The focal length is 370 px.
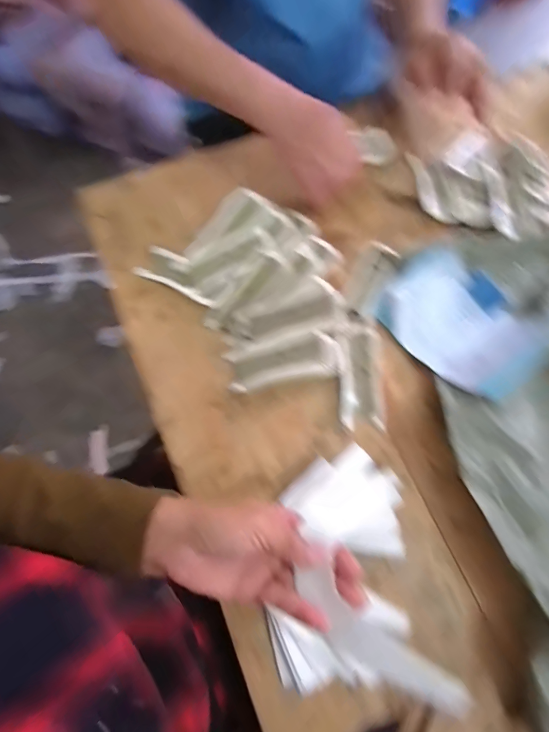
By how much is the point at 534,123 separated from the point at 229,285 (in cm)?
57.0

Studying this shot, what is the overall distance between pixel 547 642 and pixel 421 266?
0.396 metres

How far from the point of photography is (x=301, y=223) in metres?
0.480

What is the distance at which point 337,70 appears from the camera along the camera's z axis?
25.49 inches

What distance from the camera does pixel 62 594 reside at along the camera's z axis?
0.221 meters

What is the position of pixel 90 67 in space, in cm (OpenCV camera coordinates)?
(-56.4, -91.3, 112.6)

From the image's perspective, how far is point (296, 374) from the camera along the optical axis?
423mm

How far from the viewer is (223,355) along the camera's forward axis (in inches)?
16.99

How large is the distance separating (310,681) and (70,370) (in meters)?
1.248

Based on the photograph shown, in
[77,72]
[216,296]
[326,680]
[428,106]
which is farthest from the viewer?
[77,72]

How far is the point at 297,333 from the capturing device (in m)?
0.421

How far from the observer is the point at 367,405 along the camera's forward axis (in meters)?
0.418

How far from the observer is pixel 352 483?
1.287 ft

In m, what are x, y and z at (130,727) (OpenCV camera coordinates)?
(-0.077, 0.194, 0.201)

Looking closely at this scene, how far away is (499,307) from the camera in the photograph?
45.1cm

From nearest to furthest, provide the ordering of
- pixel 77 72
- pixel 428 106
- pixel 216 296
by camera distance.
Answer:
1. pixel 216 296
2. pixel 428 106
3. pixel 77 72

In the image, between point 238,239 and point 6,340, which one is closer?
point 238,239

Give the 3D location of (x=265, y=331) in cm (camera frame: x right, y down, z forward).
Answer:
(-1.1, -4.0, 42.9)

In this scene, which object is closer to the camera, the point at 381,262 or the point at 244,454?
the point at 244,454

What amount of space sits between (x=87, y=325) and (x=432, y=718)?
129.7cm

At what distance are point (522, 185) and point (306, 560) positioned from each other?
0.550m

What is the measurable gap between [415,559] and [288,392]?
0.221 metres
